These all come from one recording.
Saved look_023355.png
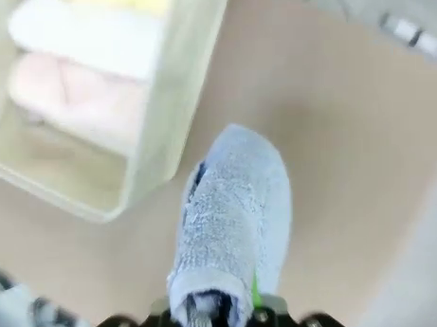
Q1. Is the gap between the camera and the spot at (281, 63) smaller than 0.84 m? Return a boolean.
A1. True

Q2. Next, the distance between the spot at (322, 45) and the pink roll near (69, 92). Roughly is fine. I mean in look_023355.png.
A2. 0.28 m.

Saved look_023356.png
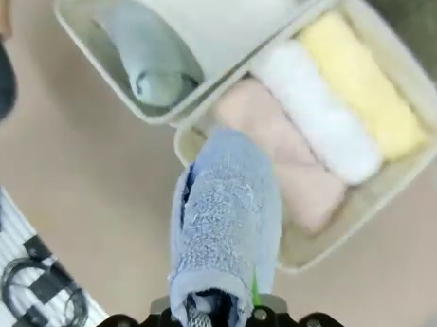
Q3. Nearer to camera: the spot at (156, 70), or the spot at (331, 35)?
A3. The spot at (156, 70).

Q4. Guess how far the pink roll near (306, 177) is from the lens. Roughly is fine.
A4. 0.42 m.

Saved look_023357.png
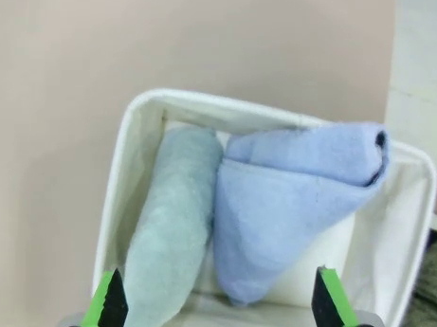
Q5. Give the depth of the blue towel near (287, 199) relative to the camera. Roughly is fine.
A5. 0.27 m.

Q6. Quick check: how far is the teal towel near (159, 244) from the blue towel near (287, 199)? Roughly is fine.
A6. 0.11 m.

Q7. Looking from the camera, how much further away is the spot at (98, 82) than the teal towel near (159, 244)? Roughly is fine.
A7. 0.13 m.

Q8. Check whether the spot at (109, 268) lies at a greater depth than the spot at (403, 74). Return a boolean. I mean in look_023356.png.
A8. True

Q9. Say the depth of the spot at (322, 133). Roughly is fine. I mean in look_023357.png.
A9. 0.25 m.

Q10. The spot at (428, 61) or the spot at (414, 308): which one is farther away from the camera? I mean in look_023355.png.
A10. The spot at (414, 308).

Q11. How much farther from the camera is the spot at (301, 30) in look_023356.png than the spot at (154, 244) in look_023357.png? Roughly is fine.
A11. 0.14 m.

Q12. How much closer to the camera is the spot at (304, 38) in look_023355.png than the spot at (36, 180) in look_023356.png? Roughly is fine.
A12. 0.17 m.

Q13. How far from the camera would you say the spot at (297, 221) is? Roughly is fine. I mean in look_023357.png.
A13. 0.28 m.

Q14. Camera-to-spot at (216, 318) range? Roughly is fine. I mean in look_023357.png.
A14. 0.34 m.

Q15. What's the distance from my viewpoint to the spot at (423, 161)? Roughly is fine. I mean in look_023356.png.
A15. 0.35 m.

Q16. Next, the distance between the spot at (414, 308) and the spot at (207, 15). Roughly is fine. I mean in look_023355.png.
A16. 1.66 m.

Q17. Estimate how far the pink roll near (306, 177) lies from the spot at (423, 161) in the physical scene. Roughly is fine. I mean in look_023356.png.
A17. 0.15 m.

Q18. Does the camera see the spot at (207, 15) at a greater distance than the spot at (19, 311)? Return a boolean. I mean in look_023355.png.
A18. False

